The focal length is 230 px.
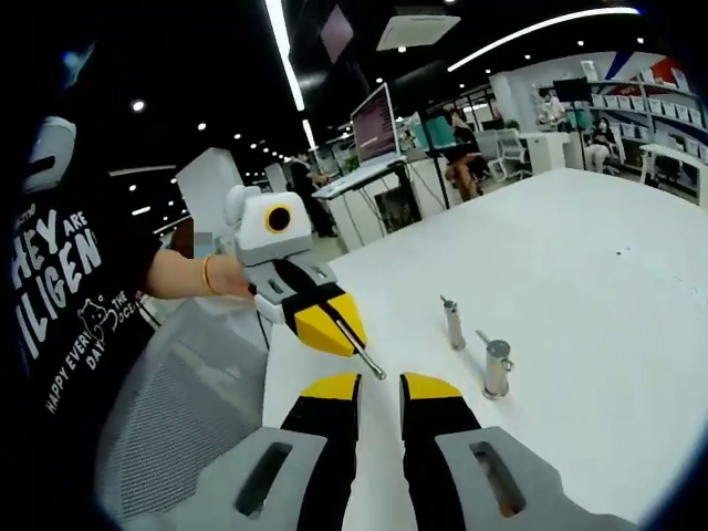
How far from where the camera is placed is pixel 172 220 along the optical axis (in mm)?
3502

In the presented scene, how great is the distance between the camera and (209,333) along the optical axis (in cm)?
31.2

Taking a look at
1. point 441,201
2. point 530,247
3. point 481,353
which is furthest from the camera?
point 441,201

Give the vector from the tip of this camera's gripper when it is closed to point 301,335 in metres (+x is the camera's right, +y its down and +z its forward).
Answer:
(-0.054, -0.013, 0.040)

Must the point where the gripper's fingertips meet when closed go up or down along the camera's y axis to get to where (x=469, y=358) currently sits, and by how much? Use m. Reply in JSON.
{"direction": "down", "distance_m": 0.035}

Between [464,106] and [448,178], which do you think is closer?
[448,178]

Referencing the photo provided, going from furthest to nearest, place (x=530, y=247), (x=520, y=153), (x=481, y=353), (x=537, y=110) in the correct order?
(x=537, y=110) > (x=520, y=153) > (x=530, y=247) > (x=481, y=353)

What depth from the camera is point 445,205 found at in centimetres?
206.9

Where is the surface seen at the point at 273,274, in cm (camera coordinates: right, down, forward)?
(-8.6, 0.5, 20.1)

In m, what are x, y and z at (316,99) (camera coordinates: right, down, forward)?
(-0.958, -3.156, 3.407)

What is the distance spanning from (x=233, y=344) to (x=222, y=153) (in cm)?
434.1

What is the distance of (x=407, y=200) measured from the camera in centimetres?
87.9

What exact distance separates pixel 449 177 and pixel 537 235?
197.6 cm

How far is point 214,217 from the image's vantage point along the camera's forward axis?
322.7 cm

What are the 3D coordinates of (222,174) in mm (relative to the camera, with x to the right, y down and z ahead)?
(-2446, -1604, 3134)

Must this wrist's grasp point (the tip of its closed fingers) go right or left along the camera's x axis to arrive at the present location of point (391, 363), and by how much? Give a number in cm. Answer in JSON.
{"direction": "right", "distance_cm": 2.2}

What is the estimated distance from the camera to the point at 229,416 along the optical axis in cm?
23.5

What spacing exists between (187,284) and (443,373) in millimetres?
356

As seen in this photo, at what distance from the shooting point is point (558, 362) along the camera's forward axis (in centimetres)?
16.4

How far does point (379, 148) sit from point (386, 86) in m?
0.217

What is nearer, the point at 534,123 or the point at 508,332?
the point at 508,332

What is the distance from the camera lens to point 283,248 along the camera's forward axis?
0.722 ft

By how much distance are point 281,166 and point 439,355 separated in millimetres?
5360

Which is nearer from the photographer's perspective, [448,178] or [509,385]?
[509,385]

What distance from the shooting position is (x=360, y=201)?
2.099 m

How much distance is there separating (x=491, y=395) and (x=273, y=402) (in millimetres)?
261

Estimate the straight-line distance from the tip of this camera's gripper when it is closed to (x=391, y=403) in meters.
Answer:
0.117
